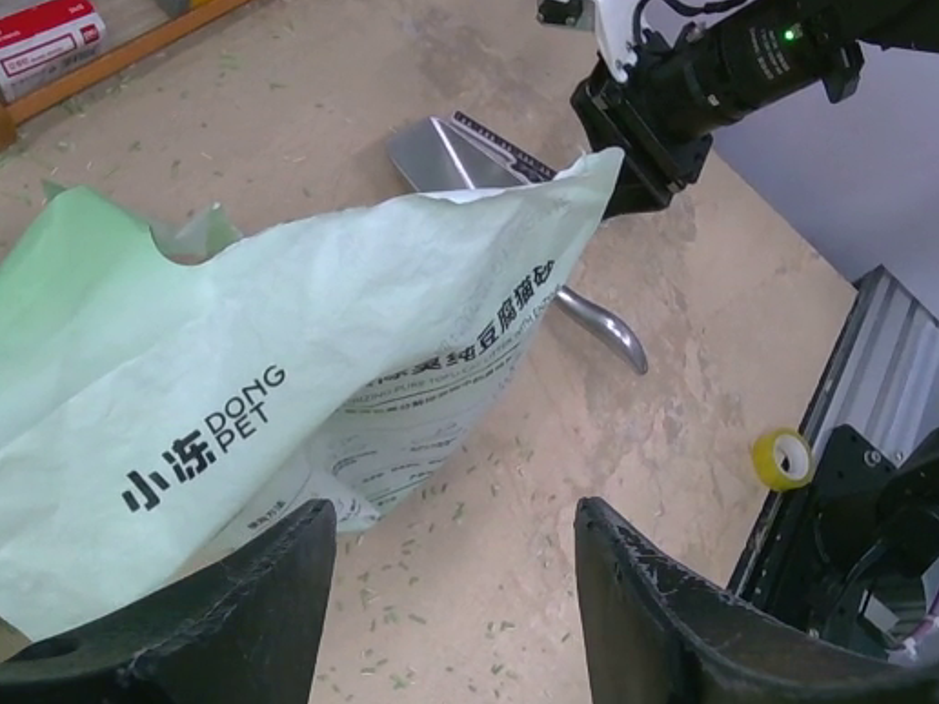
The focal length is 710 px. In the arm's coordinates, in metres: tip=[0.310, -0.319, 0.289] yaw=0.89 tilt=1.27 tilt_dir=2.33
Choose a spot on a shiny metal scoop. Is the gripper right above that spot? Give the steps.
Shiny metal scoop: at (441, 155)
Going straight down, the gripper lands at: (280, 626)
Gap right in the image ≈ 0.069 m
Gap up in the image ≈ 0.316 m
Image right, in the arm's axes = (cos(yaw), sin(yaw)) = (cos(0.89), sin(0.89)) = (0.629, 0.777)
Image up, in the arm's axes = (-sin(yaw), cos(yaw)) = (-0.777, 0.629)
Move = gap right × image right + gap up × image up = 0.069 × (0.629, 0.777) + 0.316 × (-0.777, 0.629) = (-0.202, 0.252) m
New position = tip + move = (0.310, -0.319) + (-0.202, 0.252) = (0.108, -0.067) m
Length of the move = √((-0.202)² + 0.252²) = 0.323 m
Lined up (within 0.02 m)? 0.323 ≥ 0.02, so no
